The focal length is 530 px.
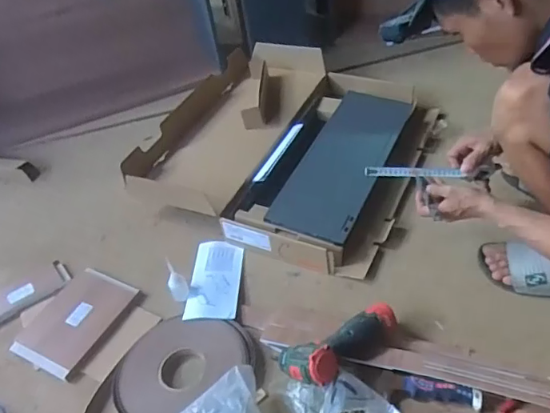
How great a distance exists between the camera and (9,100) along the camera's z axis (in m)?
1.570

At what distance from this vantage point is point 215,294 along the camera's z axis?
1049 mm

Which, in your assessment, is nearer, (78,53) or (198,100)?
(198,100)

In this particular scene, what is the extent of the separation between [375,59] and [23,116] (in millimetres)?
1092

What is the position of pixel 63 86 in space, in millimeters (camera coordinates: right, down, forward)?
(-640, -363, 1633)

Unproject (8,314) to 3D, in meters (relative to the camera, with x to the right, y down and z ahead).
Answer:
(-0.537, 0.217, 1.090)

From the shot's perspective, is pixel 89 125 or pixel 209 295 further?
pixel 89 125

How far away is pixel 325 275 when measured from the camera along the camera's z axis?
1049 millimetres

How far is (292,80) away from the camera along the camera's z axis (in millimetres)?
1470

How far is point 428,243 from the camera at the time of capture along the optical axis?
1.071 m

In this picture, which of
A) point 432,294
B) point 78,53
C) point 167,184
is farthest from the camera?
point 78,53

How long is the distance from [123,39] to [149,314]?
38.01 inches

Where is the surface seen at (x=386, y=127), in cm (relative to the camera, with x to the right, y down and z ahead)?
(27.2, -19.2, 127.4)

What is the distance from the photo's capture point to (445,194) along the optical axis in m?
0.935

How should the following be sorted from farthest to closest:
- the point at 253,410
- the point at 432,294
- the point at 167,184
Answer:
the point at 167,184 > the point at 432,294 > the point at 253,410

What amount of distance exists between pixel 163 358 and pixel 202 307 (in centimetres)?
12.0

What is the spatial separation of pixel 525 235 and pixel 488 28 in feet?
1.094

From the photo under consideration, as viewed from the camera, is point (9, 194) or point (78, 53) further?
point (78, 53)

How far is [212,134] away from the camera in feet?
4.260

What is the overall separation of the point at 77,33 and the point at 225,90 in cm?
51.4

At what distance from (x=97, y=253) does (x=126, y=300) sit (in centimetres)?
18.2

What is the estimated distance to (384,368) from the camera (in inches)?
34.53

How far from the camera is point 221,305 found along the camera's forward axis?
40.60 inches
